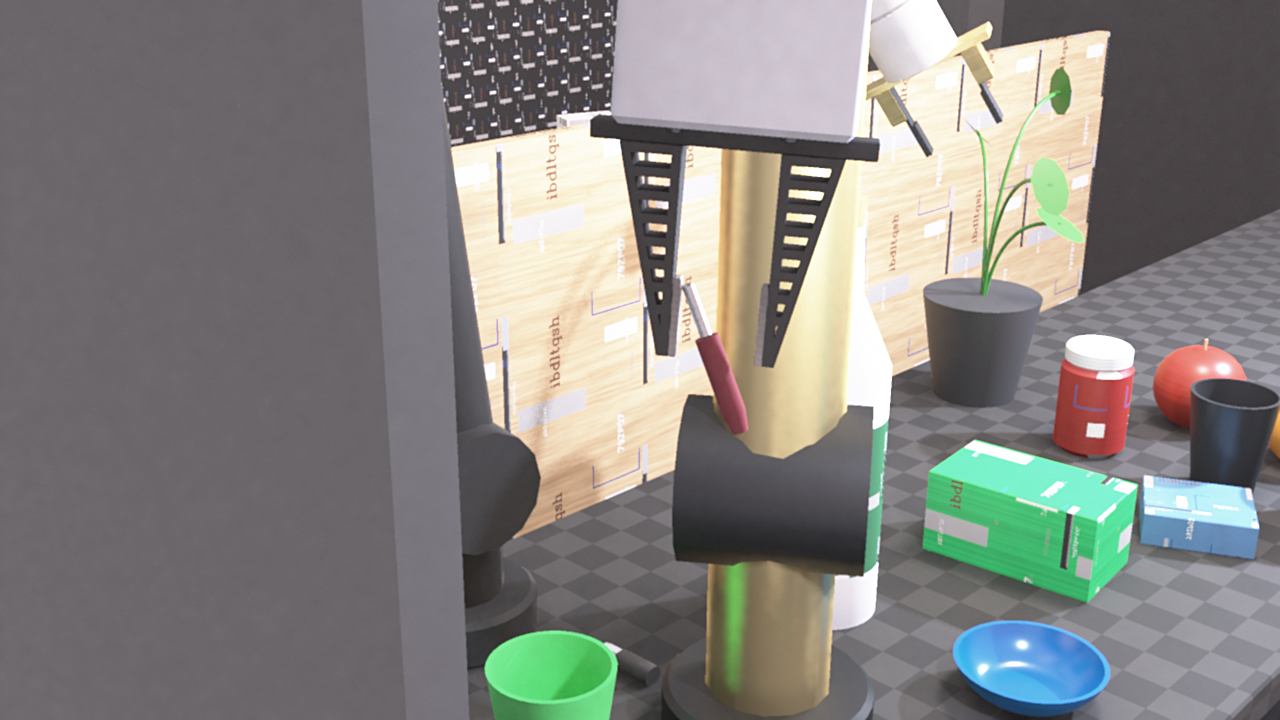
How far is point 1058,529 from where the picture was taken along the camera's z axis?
3.369 ft

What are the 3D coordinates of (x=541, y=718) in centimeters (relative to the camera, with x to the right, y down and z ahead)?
(-5.4, 19.6, 77.3)

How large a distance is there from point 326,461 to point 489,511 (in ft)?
1.860

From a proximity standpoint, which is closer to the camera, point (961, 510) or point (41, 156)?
point (41, 156)

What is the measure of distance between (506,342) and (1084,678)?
0.751m

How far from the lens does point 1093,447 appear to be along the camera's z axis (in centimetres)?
126.0

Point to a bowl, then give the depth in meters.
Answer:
(1030, 667), 0.941 meters

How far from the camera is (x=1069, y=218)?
232.7 centimetres

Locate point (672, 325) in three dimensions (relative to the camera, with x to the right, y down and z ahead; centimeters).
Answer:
(1.0, -1.1, 44.1)

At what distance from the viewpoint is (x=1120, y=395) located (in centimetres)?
124.6

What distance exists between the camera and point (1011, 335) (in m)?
1.346

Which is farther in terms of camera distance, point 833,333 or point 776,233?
point 833,333

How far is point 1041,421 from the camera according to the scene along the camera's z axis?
135.1cm

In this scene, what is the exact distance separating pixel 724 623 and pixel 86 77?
53.1 centimetres

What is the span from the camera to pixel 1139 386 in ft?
4.720

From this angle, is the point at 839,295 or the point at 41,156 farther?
the point at 839,295

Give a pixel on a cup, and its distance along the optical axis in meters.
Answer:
(1230,430), 1.159 meters

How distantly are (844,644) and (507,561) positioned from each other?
244 mm

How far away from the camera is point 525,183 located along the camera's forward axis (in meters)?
1.455
